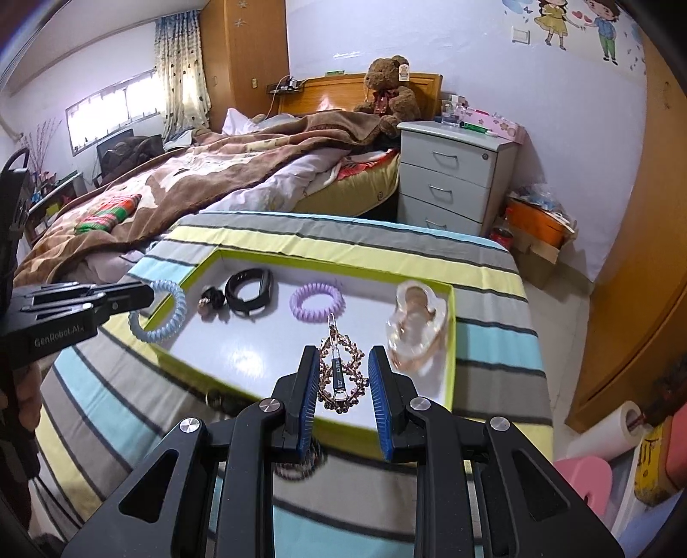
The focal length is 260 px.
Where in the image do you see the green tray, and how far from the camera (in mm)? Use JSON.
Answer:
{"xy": [450, 342], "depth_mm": 197}

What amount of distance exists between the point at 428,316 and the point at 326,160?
0.82 meters

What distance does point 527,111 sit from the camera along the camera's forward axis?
30.60 inches

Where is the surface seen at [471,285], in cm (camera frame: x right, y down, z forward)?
(15.4, -0.4, 28.9)

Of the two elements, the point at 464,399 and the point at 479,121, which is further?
the point at 479,121

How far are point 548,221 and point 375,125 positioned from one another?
862mm

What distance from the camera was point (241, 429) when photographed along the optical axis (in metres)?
0.06

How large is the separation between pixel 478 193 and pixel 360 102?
42.11 inches

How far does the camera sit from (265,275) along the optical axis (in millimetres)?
281

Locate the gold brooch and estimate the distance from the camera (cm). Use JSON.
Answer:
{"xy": [341, 371], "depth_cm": 12.1}

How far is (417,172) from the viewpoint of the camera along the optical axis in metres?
0.94

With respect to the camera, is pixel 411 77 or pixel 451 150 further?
pixel 411 77

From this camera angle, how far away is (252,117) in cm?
178.3

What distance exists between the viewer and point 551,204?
84.9cm

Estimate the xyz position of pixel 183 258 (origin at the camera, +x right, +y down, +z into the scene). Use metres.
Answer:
(-0.244, -0.047, 0.355)

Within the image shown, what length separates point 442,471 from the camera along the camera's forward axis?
4.9cm

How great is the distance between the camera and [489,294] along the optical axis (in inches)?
10.79

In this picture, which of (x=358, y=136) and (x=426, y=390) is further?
(x=358, y=136)

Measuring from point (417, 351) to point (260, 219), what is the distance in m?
0.35
